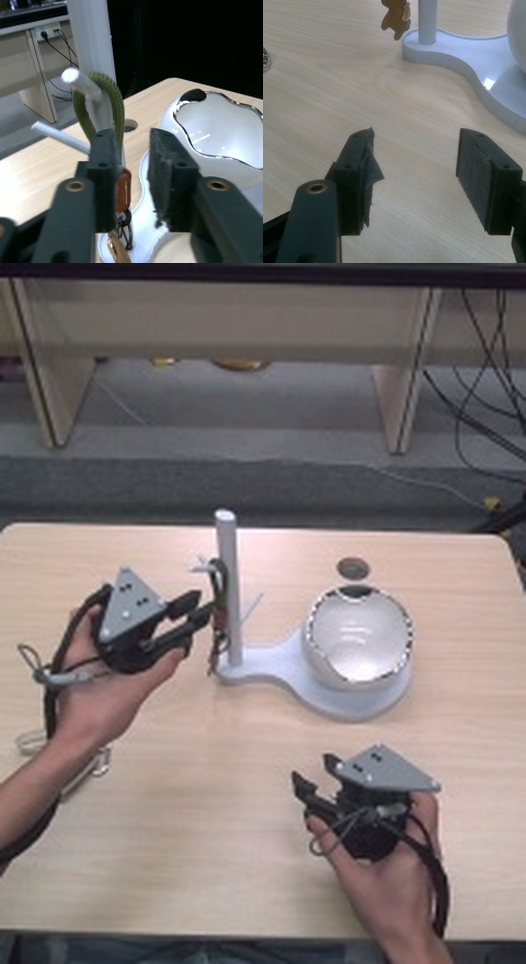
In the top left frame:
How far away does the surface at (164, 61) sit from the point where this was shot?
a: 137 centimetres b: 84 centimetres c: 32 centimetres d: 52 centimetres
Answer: a
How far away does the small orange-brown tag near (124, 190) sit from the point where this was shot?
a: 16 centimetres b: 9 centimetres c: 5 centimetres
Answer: a
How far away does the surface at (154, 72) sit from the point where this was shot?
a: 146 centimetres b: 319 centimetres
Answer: a
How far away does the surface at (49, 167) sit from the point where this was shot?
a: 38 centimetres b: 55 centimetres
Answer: a
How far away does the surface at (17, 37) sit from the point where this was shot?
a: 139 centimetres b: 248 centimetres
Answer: a
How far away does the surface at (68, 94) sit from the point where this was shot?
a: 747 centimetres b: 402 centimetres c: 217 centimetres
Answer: c
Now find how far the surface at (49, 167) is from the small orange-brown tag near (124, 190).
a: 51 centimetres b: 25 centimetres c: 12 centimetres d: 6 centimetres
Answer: b
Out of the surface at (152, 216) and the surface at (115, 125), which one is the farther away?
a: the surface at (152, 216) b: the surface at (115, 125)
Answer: a
